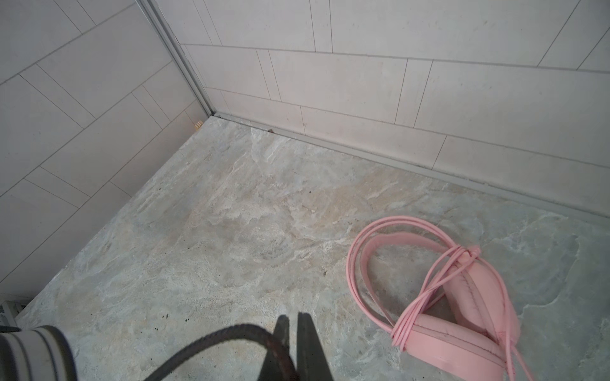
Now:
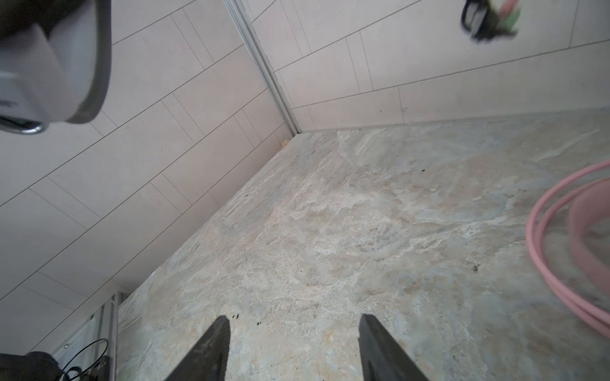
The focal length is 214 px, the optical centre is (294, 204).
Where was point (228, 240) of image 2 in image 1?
[145, 242]
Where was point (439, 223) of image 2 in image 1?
[312, 240]
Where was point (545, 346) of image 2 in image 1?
[343, 315]
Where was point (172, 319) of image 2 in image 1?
[98, 324]
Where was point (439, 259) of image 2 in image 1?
[308, 267]
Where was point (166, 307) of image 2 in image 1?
[86, 313]
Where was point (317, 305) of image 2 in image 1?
[232, 302]
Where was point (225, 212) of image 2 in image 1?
[135, 207]
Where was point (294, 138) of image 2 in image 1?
[208, 121]
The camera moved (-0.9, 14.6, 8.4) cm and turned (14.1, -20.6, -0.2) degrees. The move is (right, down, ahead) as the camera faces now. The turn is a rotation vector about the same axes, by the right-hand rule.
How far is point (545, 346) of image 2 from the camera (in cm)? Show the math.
In image 1: (343, 315)
Lens distortion: small, but non-square pixels can throw off triangulation
Estimated depth ≈ 17.2 cm
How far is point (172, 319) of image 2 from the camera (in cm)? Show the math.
In image 1: (98, 324)
Lens distortion: small, but non-square pixels can throw off triangulation
Estimated depth ≈ 40.9 cm
